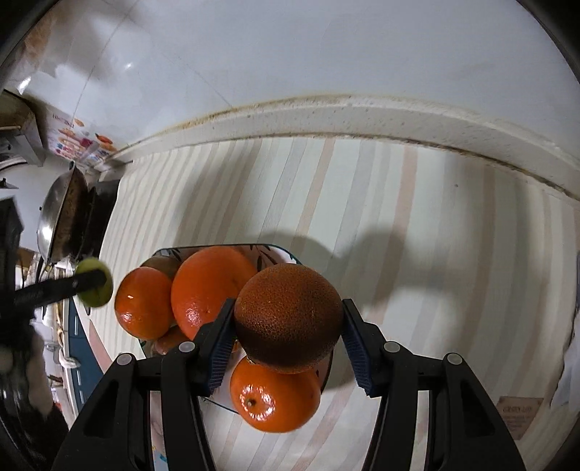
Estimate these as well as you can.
[INFO] estimated depth of the spot at pixel x=271, y=233 (millimeters): 213
[INFO] sensor-to-spot at pixel x=316, y=89 distance (millimeters): 168
[INFO] greater camera distance (the spot at pixel x=186, y=351, the spot at pixel x=167, y=283): spot at pixel x=167, y=283
